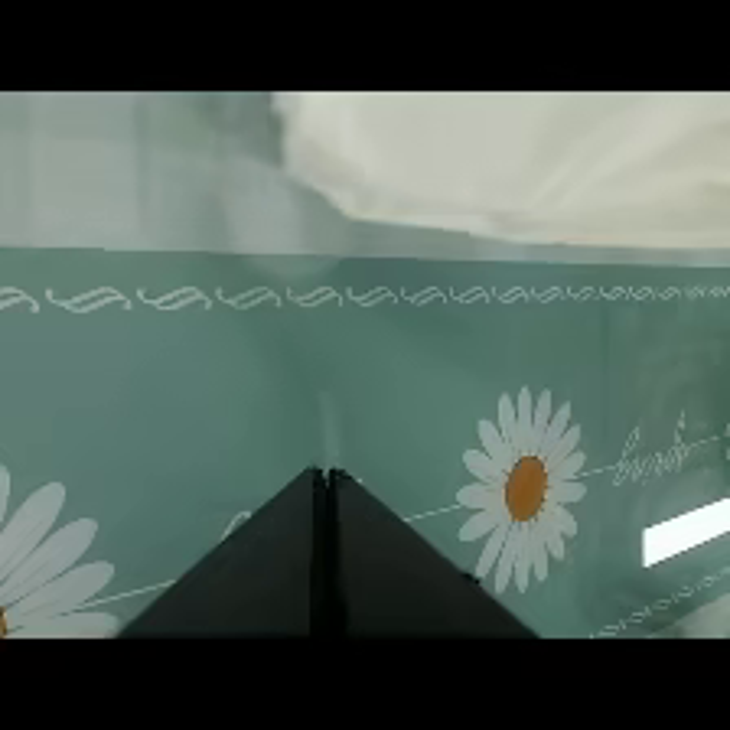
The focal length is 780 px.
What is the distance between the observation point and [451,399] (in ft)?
1.334

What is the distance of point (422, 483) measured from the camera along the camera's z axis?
1.297ft

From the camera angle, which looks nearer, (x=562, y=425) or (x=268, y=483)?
(x=268, y=483)

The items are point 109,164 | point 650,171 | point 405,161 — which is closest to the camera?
point 109,164

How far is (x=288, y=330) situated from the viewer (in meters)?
0.341

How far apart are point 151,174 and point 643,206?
346 millimetres

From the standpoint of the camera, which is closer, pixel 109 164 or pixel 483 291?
pixel 109 164

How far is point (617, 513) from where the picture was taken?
50.8 centimetres

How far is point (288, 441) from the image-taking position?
0.343 m

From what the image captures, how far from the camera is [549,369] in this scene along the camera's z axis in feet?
1.499

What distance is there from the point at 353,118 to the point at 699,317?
0.330 meters

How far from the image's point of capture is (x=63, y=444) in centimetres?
28.1

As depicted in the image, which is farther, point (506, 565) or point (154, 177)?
point (506, 565)

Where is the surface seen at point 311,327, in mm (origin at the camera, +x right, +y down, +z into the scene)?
(-13, -22, 349)

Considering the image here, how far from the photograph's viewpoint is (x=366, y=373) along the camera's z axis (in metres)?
0.370

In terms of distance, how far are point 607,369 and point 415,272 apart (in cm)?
17.5

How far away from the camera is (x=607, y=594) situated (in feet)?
1.652

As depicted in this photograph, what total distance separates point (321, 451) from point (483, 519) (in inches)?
4.75

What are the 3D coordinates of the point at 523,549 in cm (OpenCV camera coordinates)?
(10.4, 9.8, 44.8)

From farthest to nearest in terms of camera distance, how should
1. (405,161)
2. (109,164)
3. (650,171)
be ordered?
(650,171) > (405,161) > (109,164)

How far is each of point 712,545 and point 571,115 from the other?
339 millimetres

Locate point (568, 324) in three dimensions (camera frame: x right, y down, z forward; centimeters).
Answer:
(13.6, -3.2, 46.7)

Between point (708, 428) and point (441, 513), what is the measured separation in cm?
28.0
